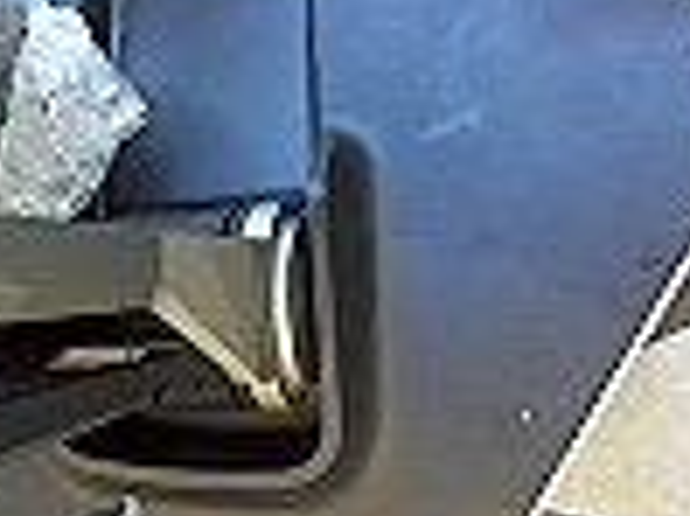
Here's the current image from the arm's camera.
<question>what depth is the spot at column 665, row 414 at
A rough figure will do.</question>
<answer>64 cm.</answer>
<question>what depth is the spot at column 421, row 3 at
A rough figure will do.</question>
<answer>41 cm.</answer>
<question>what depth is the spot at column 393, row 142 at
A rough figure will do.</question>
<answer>40 cm.</answer>
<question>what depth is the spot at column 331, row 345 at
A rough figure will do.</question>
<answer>37 cm.</answer>
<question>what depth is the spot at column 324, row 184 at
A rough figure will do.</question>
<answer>38 cm.</answer>
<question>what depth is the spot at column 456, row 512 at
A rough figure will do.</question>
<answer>37 cm.</answer>
